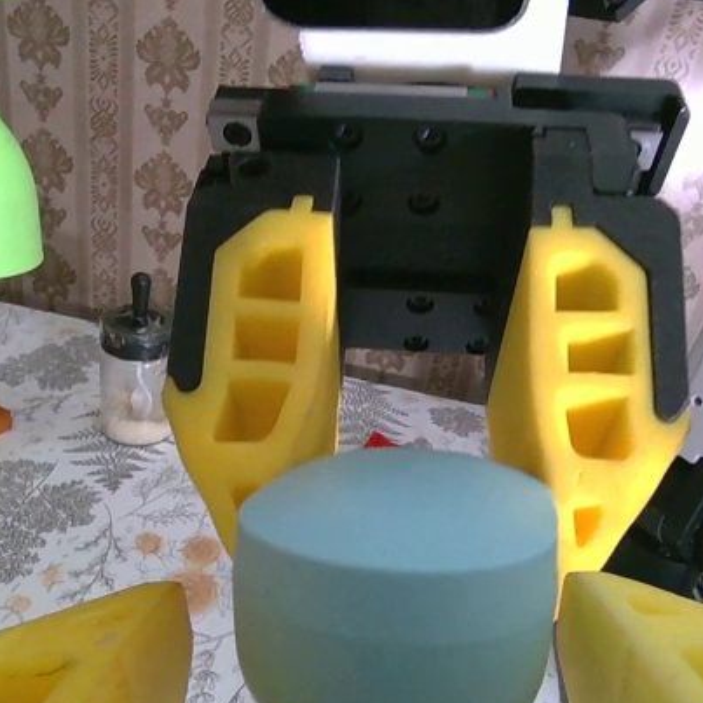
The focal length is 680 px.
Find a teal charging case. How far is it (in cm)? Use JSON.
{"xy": [396, 597], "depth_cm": 6.7}
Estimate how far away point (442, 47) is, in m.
0.139
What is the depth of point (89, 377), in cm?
67.7
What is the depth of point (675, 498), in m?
0.439
